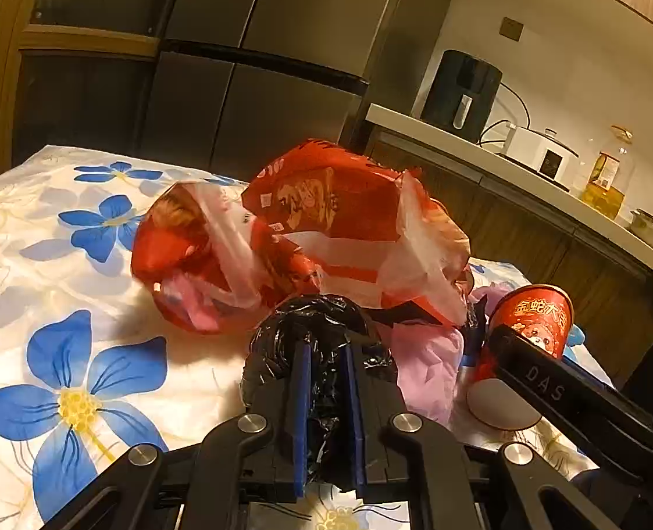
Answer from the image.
I'd like to know which is nearer the camera: the crumpled black plastic bag @ 314,329 or point 141,275.
the crumpled black plastic bag @ 314,329

What's the 3D distance point 559,85 to the crumpled black plastic bag @ 314,329, in cm?
approximately 150.2 centimetres

How much more remote from the camera is point 369,18 than point 416,484, in cm?
approximately 62.2 centimetres

Camera-to-point 559,85 range, in cm?
approximately 106.5 centimetres

How far off is point 525,177 from whoever took this picture, in cm?
approximately 77.4 centimetres

What's the length of the vector from point 525,177 to point 369,18, in cm?
approximately 53.4 centimetres

